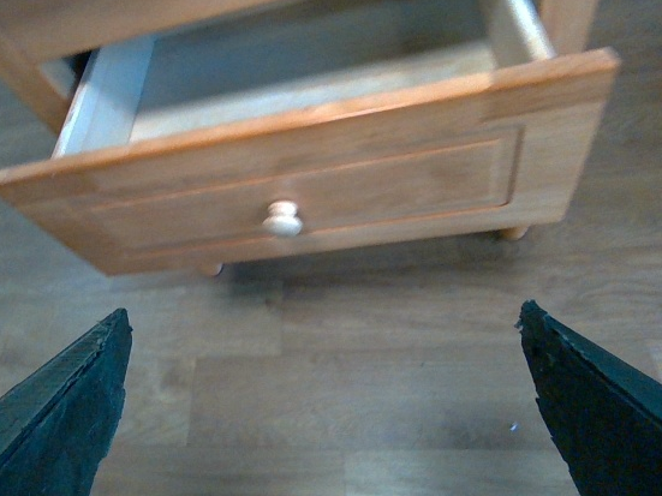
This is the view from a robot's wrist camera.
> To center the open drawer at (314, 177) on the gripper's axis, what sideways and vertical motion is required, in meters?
Aligning the claw with the open drawer at (314, 177) in gripper coordinates takes 0.014 meters right and 0.062 meters down.
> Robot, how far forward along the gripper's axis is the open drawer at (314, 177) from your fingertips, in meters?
The forward offset of the open drawer at (314, 177) from the gripper's fingertips along the gripper's pointing direction is 0.198 meters.
